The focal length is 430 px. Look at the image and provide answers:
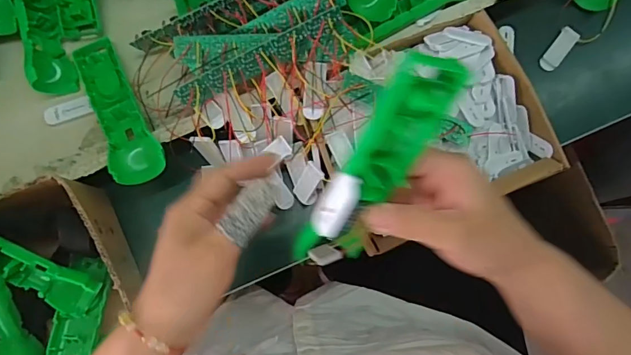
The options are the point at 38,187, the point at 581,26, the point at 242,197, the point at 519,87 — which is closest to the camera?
the point at 242,197

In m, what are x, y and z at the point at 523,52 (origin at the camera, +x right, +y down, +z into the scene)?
(0.240, -0.144, 0.497)

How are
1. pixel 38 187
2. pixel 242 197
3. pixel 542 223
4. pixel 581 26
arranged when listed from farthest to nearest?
pixel 542 223, pixel 581 26, pixel 38 187, pixel 242 197

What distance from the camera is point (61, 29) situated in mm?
448

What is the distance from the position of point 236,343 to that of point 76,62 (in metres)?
0.333

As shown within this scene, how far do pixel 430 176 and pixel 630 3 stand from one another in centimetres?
41.1

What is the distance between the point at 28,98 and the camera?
17.52 inches

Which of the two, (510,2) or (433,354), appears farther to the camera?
(510,2)

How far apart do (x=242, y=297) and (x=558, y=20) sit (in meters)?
0.485

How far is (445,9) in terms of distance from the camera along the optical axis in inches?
17.59

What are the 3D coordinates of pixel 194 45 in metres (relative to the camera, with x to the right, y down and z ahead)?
(-0.116, -0.126, 0.415)

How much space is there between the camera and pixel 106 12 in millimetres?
466

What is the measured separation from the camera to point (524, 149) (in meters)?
0.441

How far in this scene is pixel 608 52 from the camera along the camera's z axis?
1.624 ft

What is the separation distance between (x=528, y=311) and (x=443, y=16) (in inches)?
11.59

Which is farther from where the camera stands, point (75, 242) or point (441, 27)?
point (441, 27)

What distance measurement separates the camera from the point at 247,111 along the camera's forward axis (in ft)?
1.393

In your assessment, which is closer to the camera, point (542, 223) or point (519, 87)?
point (519, 87)

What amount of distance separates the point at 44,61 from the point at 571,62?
57.2 cm

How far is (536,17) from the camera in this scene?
0.500 metres

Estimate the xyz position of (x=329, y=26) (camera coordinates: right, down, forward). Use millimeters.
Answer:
(12, -136, 391)

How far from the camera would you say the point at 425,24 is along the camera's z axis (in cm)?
43.8

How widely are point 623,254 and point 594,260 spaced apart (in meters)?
0.477
